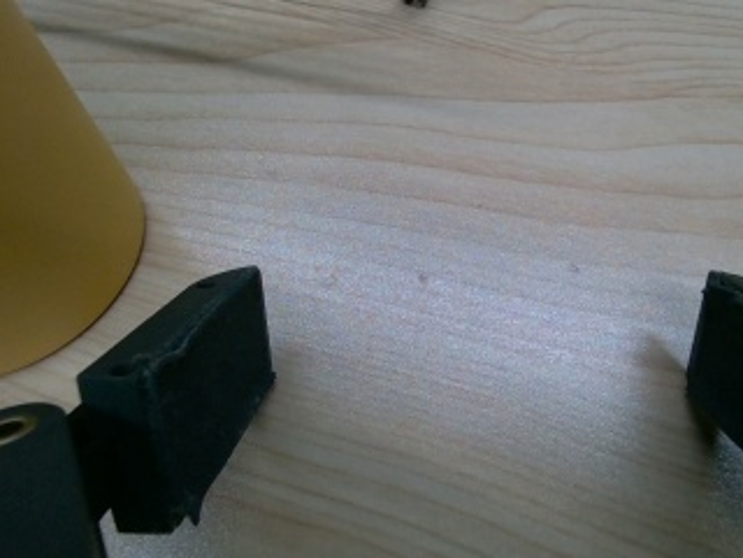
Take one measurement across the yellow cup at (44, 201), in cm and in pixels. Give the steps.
Physical size ≈ 5.6 cm
Opposite edges: (44, 52), (44, 356)
Apparent size = 356 − 52 = 304 px
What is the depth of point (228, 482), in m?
0.091
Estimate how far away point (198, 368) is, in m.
0.068
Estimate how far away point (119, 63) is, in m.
0.140
